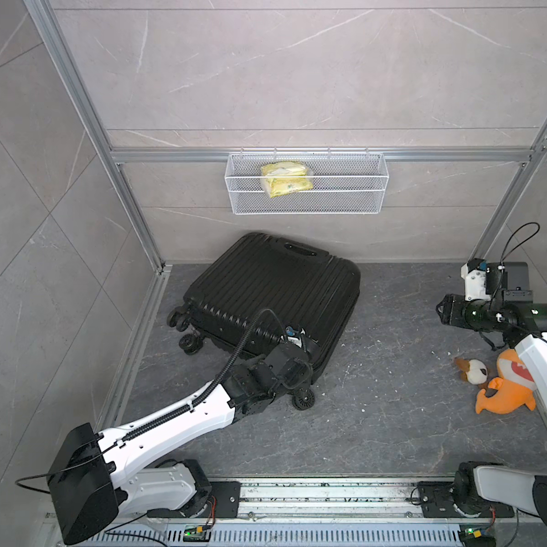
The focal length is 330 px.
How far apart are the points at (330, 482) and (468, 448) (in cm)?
35.6
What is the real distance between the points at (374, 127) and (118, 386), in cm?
103.9
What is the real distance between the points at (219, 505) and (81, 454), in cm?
40.7
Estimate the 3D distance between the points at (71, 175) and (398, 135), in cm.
84.6
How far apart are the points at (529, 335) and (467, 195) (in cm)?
70.6
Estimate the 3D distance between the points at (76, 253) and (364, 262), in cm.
90.3
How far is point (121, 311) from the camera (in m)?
1.027
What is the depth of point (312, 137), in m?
0.908
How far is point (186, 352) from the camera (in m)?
0.985
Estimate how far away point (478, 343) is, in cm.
101.9
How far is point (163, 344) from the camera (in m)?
1.021
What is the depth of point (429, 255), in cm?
125.6
